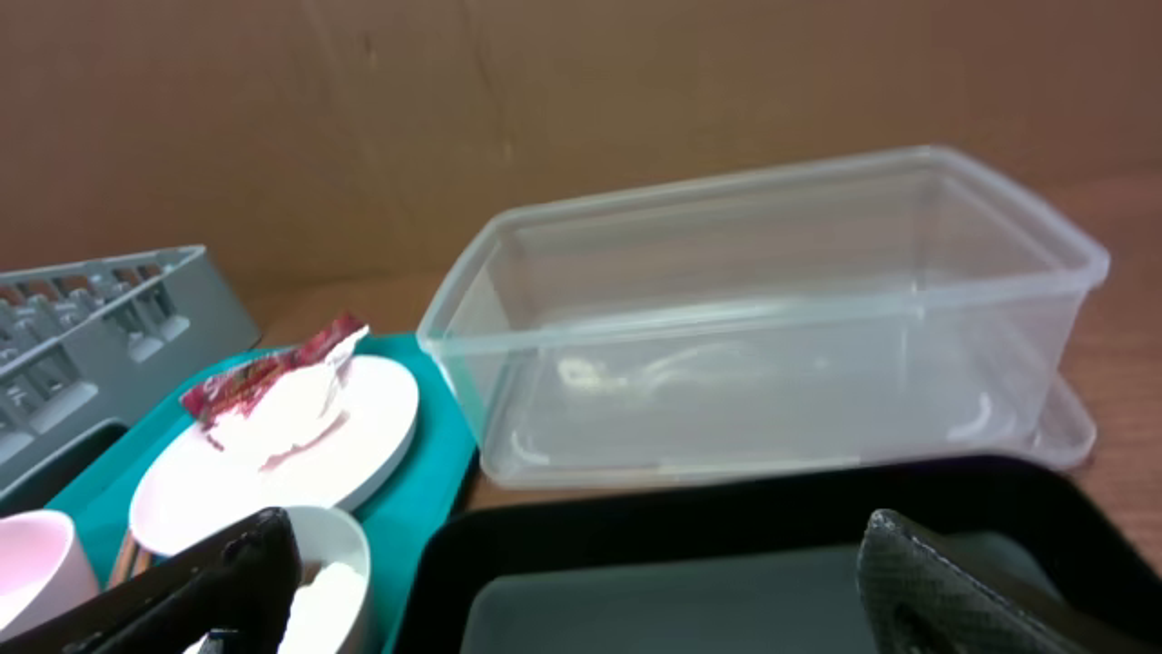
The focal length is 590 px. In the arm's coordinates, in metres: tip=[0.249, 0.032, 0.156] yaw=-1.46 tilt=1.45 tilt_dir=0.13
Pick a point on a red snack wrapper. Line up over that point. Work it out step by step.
Red snack wrapper: pixel (231, 391)
Spot straight below the gripper: below the image
Error right in the image ≈ -0.283 m
Error up in the image ≈ 0.274 m
Image right, in the arm's axes = (cos(yaw), sin(yaw)) = (cos(-1.46), sin(-1.46)) = (0.111, -0.994)
Image up, in the arm's axes = (-sin(yaw), cos(yaw)) = (0.994, 0.111)
Move = error right × image right + error up × image up = -0.283 × (0.111, -0.994) + 0.274 × (0.994, 0.111) = (0.241, 0.312) m
New position = tip + move = (0.249, 0.032) + (0.241, 0.312) = (0.490, 0.344) m
Distance to move = √(0.241² + 0.312²) = 0.394 m
Lined up before moving (within 0.02 m)? 0.394 ≥ 0.02, so no
